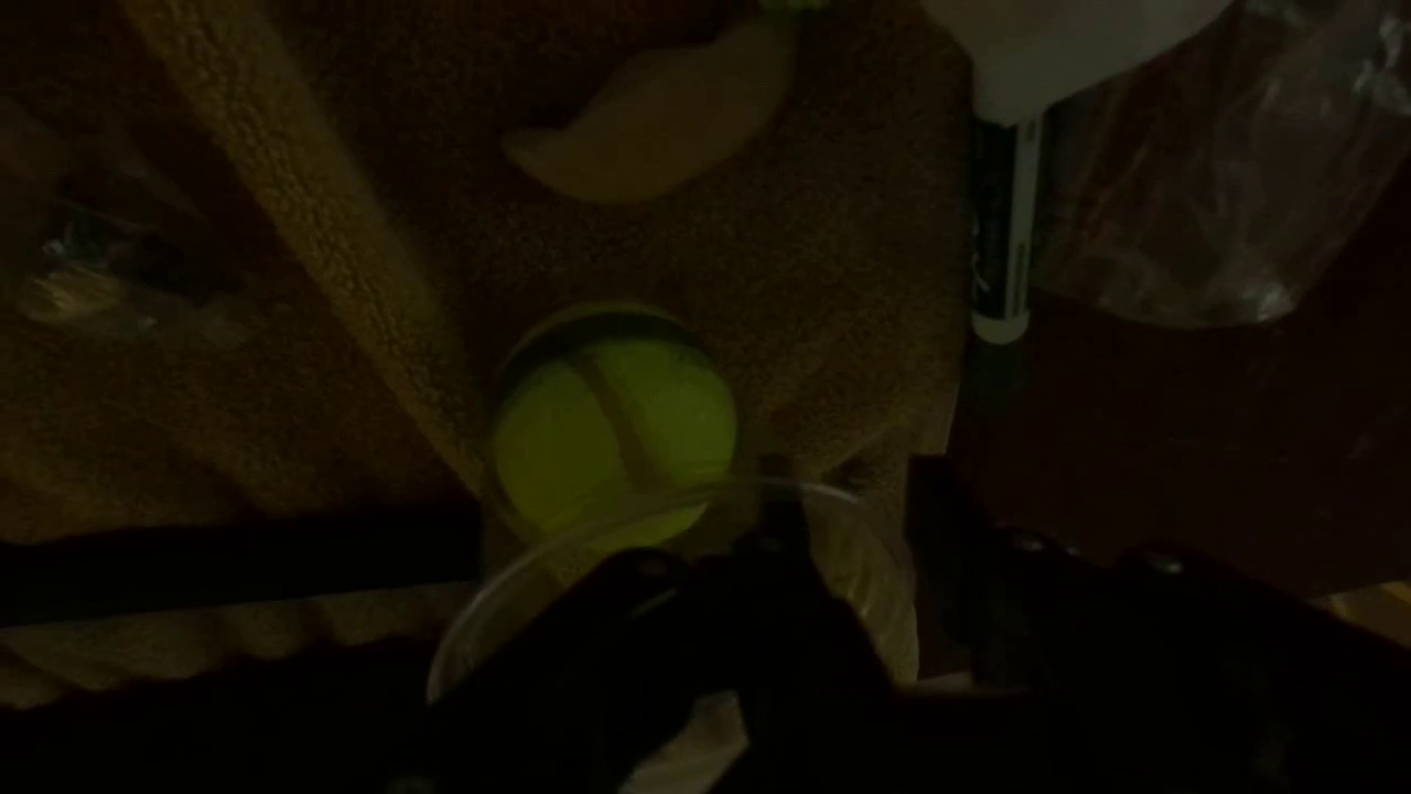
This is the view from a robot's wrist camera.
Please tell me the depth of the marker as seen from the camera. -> 8.4 inches or so.
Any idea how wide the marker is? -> 0.6 inches wide.
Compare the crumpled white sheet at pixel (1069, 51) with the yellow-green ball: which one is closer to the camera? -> The crumpled white sheet is the nearer one.
